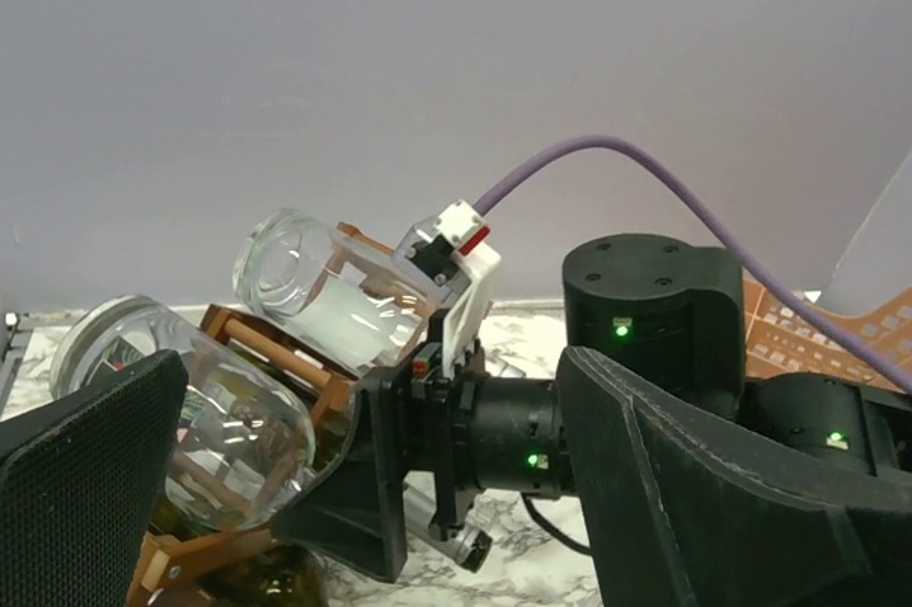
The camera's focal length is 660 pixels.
<question>does the tool need to go right to center on the wine bottle seen at x=274, y=580
Return a boolean.</question>
<answer>false</answer>
